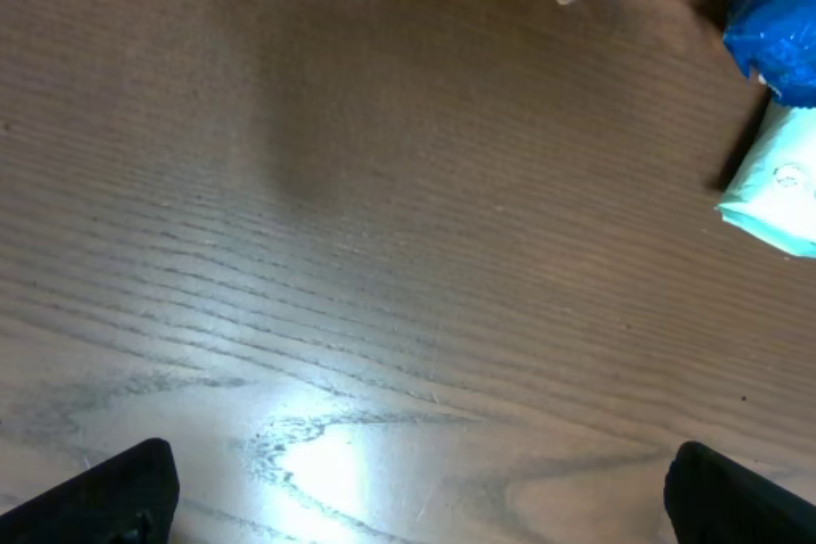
Which side would I find the blue snack bag located at (808, 193) on relative to my fingers, left or right? Answer in a sentence.
In this image, the blue snack bag located at (808, 193) sits on the gripper's right.
Advance the TCP 3 in along its approach direction: would it remain short of the blue snack bag located at (808, 193)? Write 1 for yes and 0 for no.
1
